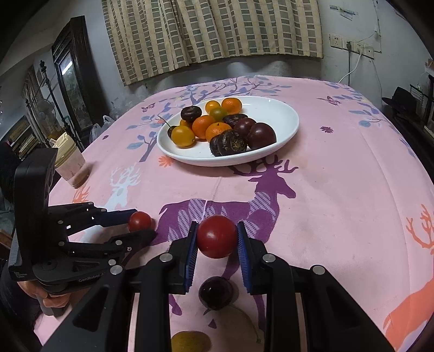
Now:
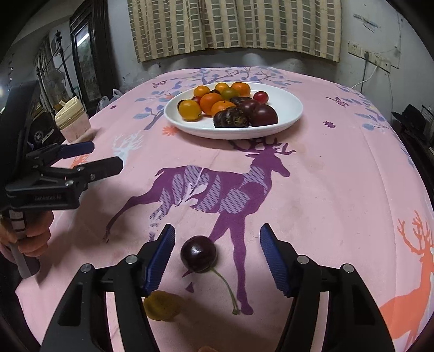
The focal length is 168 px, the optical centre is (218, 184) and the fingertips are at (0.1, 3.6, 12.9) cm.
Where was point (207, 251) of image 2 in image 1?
[223, 290]
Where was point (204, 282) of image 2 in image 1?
[225, 317]
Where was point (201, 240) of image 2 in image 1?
[217, 280]
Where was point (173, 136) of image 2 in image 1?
[170, 166]
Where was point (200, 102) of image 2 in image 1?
[192, 127]
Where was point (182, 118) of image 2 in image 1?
[176, 145]
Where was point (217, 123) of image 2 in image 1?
[214, 150]
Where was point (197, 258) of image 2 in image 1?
[215, 298]
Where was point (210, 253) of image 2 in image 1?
[227, 291]
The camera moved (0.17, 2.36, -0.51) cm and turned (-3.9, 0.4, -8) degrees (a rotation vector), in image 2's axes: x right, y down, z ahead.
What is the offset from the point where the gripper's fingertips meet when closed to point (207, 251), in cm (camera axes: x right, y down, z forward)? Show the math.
Match in image 1: (223, 290)
Lens distortion: too large to triangulate
Depth by eye ≈ 11.8 cm
Right of the camera ≈ -0.8 cm
Down from the camera ≈ 5.1 cm
Offset = (right, down, depth) − fingertips = (-0.8, 5.1, 11.8) − (0.1, 3.6, 12.9) = (-0.9, 1.5, -1.1) cm
Between the fingers? maybe
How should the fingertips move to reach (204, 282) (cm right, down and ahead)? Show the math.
Match in image 1: (225, 317)
Lens distortion: too large to triangulate
Depth by eye ≈ 11.9 cm
Right of the camera ≈ -1.1 cm
Down from the camera ≈ 7.9 cm
Offset = (right, down, depth) − fingertips = (-1.1, 7.9, 11.9) − (0.1, 3.6, 12.9) = (-1.2, 4.3, -1.0) cm
Between the fingers? no
